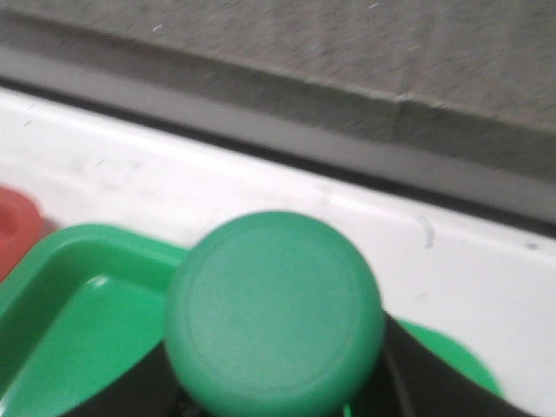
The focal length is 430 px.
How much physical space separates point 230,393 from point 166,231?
23.9cm

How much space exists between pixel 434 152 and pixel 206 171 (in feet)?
0.550

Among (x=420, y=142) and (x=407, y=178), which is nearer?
(x=420, y=142)

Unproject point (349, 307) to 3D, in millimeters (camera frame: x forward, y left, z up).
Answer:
(72, -13, -18)

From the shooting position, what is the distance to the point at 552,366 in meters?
0.246

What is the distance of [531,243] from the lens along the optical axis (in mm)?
304

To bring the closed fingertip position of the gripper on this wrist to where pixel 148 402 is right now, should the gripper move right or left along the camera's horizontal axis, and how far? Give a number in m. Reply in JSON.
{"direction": "left", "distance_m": 0.022}

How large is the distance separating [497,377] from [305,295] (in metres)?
0.221

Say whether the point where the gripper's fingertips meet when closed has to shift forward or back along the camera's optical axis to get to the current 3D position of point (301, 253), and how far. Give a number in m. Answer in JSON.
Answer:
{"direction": "back", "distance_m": 0.037}

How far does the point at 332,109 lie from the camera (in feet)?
0.915

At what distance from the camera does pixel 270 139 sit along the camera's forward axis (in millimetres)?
339

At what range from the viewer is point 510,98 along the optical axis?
0.848 feet

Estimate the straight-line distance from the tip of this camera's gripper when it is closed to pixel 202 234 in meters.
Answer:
0.185

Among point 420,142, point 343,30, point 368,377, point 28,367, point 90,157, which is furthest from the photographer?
point 90,157

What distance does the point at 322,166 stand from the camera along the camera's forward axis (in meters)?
0.345

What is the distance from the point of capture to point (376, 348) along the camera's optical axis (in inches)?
2.80

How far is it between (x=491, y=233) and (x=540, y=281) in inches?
1.70

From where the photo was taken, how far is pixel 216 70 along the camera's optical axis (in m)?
0.288

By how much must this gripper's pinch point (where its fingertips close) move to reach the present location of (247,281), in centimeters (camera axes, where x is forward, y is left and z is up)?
(-4.2, 0.8, 1.7)

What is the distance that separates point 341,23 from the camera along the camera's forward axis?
31.1 centimetres

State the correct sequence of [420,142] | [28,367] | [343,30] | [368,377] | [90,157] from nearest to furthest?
[368,377], [28,367], [420,142], [343,30], [90,157]

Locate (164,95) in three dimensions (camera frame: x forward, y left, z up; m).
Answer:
(0.339, 0.087, 0.081)

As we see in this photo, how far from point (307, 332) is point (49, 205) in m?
0.286

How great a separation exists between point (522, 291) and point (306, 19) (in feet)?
0.777

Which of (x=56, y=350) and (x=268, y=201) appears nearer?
(x=56, y=350)

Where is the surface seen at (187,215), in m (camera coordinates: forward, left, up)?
(0.305, 0.063, -0.012)

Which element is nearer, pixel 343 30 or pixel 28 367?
pixel 28 367
